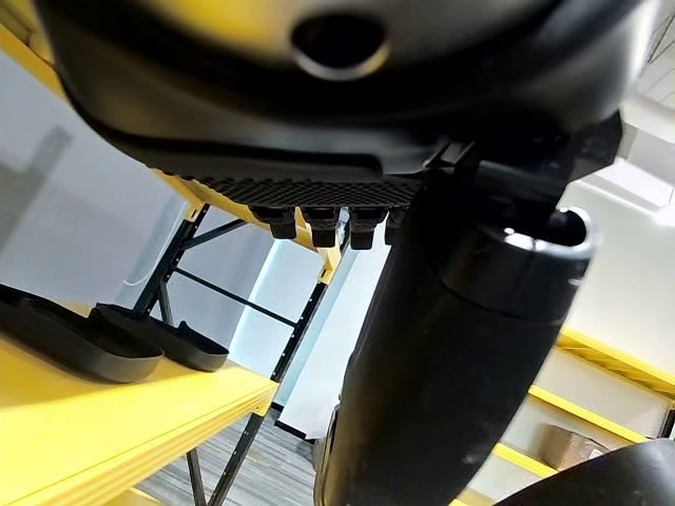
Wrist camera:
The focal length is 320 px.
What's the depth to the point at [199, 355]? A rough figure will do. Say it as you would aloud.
twenty-six inches
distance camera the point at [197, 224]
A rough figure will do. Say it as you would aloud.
thirty-six inches
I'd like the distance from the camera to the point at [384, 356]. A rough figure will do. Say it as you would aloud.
three inches
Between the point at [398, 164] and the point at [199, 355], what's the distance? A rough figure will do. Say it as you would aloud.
twenty-eight inches
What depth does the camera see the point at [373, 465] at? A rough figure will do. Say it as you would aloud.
three inches
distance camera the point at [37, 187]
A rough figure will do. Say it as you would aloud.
thirty-three inches
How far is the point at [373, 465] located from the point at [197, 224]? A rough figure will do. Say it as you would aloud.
thirty-eight inches
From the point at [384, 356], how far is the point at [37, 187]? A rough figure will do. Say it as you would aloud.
forty-six inches
